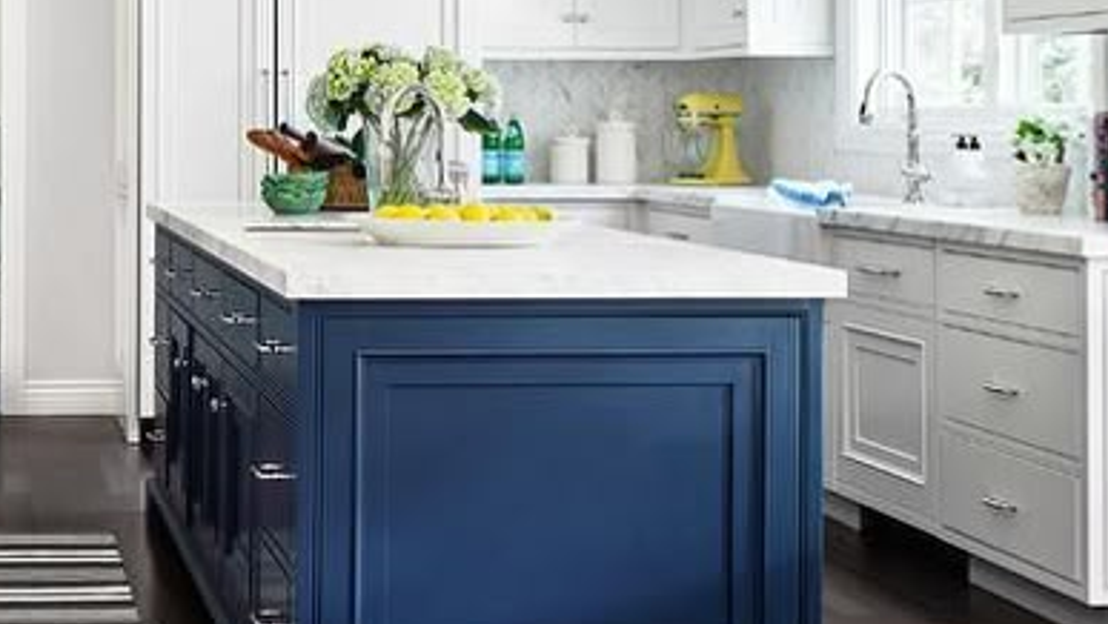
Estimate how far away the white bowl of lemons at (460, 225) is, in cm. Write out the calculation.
Edge pixels: (366, 225), (552, 225)
Real span ≈ 35.8 cm
Span in the image = 552 - 366 = 186 px
Focal length ≈ 2020 px
Depth = focal length * real span / span in the image = 2020 * 35.8 / 186 = 388.8 cm
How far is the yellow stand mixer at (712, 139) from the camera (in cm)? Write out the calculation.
Edge pixels: (712, 91), (712, 186)
Real span ≈ 35.0 cm
Span in the image = 186 - 91 = 95 px
Depth = focal length * real span / span in the image = 2020 * 35.0 / 95 = 744.2 cm
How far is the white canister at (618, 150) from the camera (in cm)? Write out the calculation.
Edge pixels: (616, 114), (618, 186)
Real span ≈ 27.0 cm
Span in the image = sqrt((618 - 616)^2 + (186 - 114)^2) = 72 px
Depth = focal length * real span / span in the image = 2020 * 27.0 / 72 = 757.5 cm
